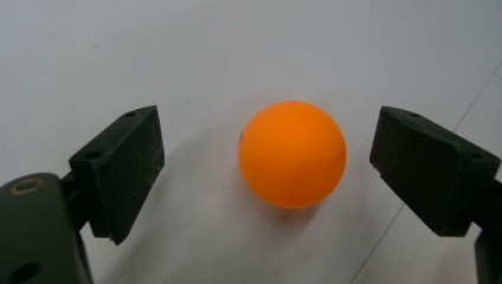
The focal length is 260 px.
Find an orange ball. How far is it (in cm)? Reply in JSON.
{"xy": [291, 143], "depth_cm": 8.0}
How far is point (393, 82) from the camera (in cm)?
13.8
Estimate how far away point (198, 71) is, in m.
0.128
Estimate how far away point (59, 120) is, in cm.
11.4
